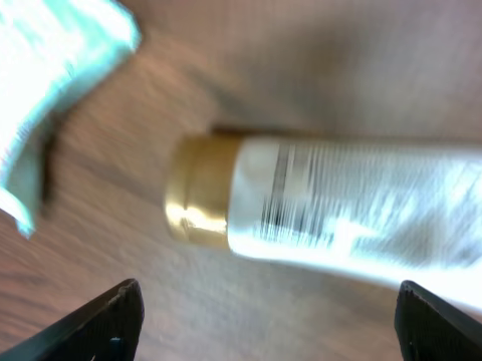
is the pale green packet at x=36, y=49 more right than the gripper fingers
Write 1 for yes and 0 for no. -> 0
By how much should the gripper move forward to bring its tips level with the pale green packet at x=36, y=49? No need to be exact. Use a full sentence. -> Along the tool axis, the pale green packet at x=36, y=49 sits beyond the tool tip by 0.07 m.
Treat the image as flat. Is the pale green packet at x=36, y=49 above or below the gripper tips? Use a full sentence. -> In the image, the pale green packet at x=36, y=49 is above the gripper tips.
